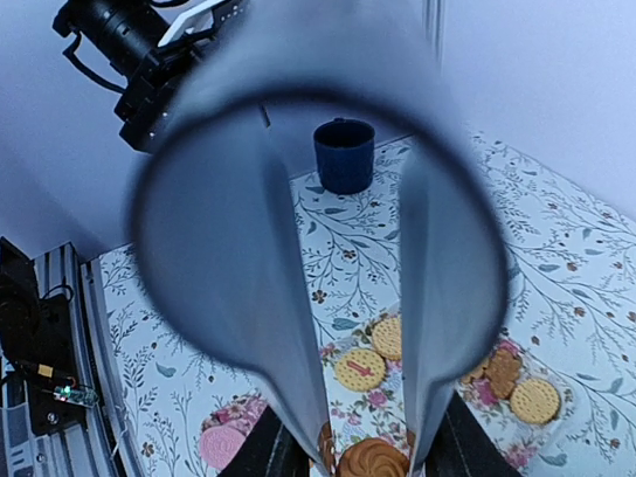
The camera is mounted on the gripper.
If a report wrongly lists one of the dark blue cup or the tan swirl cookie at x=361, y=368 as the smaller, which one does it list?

the dark blue cup

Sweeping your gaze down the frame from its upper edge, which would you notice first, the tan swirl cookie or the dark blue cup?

the dark blue cup

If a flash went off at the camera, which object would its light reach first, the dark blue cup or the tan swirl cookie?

the tan swirl cookie

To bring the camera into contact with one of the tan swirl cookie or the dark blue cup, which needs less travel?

the tan swirl cookie

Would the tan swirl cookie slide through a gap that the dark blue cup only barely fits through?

yes

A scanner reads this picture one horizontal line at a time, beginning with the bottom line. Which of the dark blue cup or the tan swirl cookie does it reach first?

the tan swirl cookie

